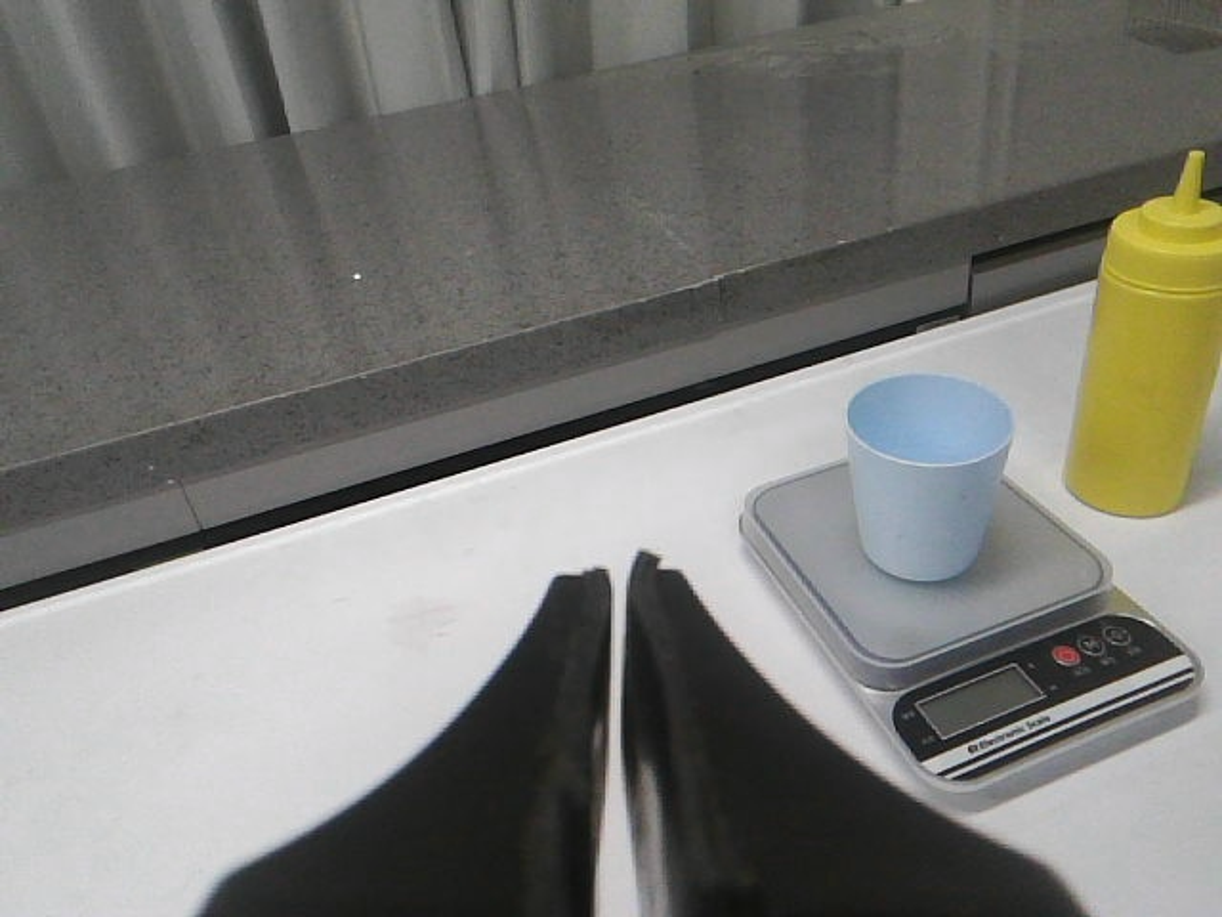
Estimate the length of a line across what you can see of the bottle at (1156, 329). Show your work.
Physical span: about 19.9 cm
Edges: (1124, 515), (1188, 154)
Apparent span = sqrt((1188 - 1124)^2 + (515 - 154)^2) = 367 px
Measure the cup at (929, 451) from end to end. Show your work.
Physical span: about 10.1 cm
Edges: (929, 375), (929, 581)
Apparent span = 581 - 375 = 206 px
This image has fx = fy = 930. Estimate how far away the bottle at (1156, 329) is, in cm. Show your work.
Distance = focal length * physical span / apparent span = 930 * 19.9 / 367 = 50.4 cm
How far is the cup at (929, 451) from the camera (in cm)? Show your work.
Distance = focal length * physical span / apparent span = 930 * 10.1 / 206 = 45.6 cm
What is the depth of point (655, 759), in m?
0.088
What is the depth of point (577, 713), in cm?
8.3
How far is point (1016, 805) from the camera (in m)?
0.403
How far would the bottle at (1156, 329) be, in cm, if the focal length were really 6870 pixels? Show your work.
Distance = focal length * physical span / apparent span = 6870 * 19.9 / 367 = 372.5 cm
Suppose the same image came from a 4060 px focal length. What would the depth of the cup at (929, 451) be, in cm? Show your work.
Distance = focal length * physical span / apparent span = 4060 * 10.1 / 206 = 199.1 cm
